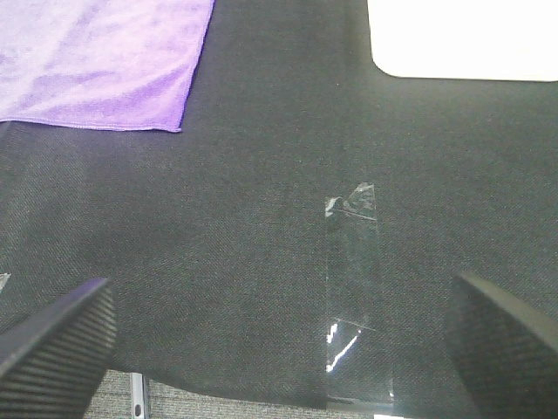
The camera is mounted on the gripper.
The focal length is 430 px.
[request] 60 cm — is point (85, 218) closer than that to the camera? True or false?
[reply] true
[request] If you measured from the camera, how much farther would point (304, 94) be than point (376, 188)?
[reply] 6.7 cm
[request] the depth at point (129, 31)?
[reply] 51.2 cm
